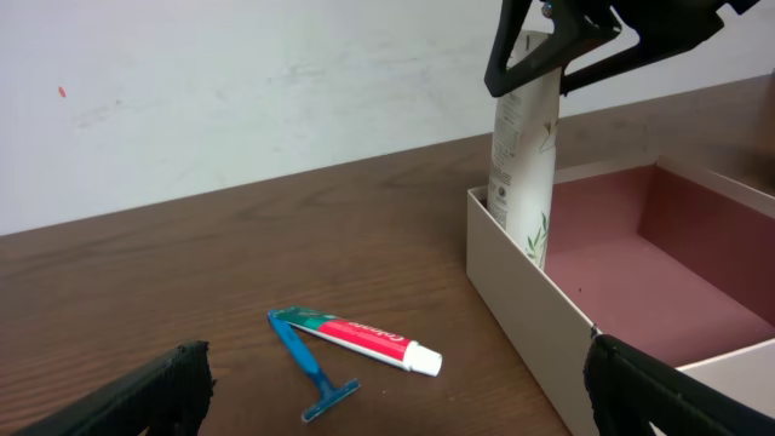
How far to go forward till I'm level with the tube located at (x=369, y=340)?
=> about 15.4 cm
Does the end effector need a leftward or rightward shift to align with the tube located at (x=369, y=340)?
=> left
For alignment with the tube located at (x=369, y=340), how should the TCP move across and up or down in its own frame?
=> left by 1.5 cm, down by 14.0 cm
